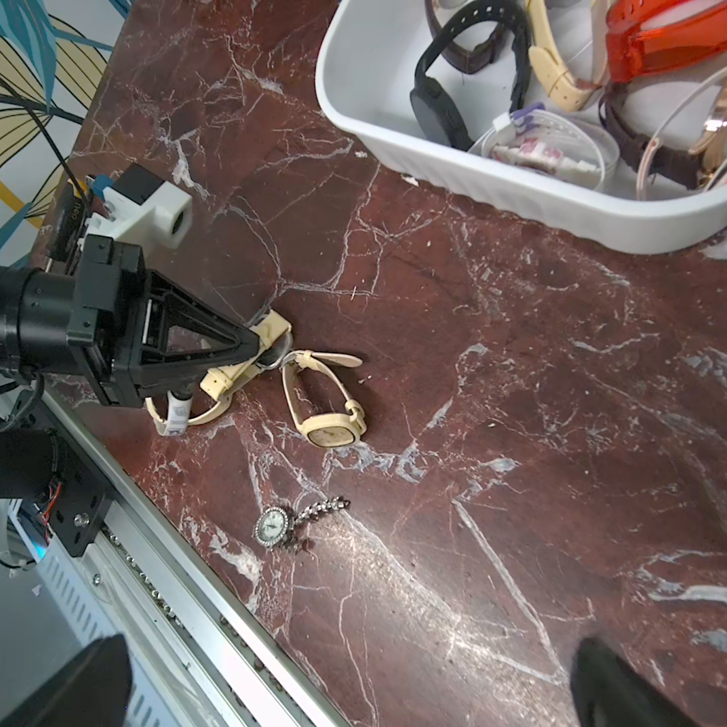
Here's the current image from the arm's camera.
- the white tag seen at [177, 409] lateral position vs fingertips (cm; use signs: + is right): -12
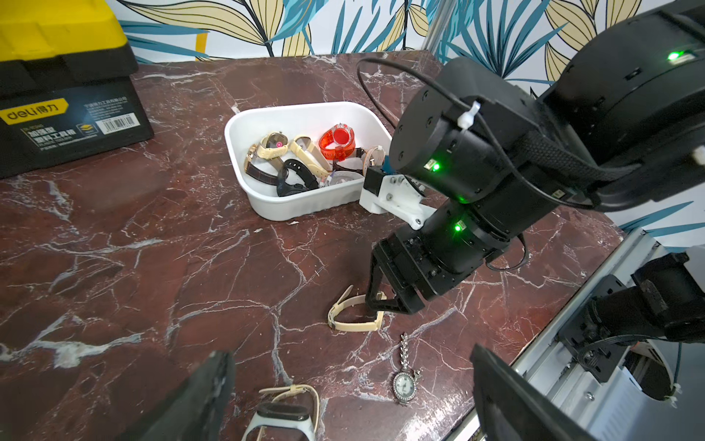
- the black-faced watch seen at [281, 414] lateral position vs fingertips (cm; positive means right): -6
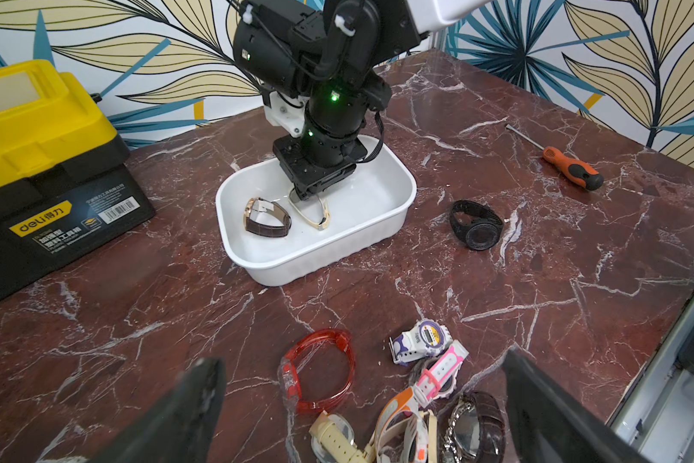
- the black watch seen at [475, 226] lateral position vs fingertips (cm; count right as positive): 14
